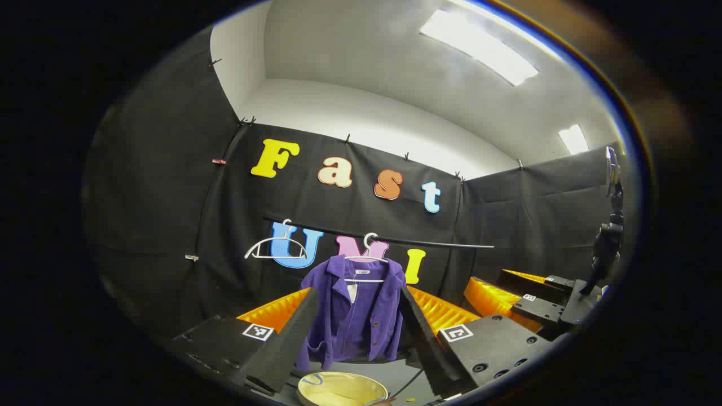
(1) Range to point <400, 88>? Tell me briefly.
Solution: 1690mm from the camera.
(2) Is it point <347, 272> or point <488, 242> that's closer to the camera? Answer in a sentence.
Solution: It looks like point <347, 272> is nearer.
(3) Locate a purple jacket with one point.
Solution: <355, 316>
